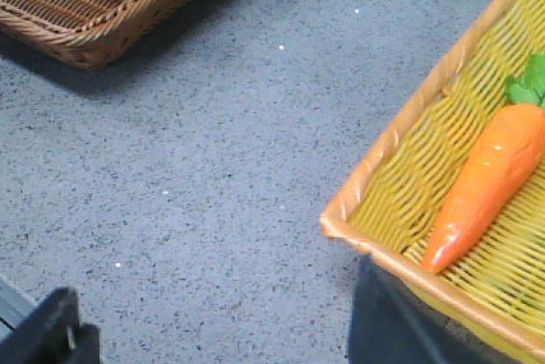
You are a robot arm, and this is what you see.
If every pixel's y were replaced by height minus y, which side would the smooth orange carrot land on, left or right? right
Is the strip of image to the left of the smooth orange carrot wider than the strip to its right? yes
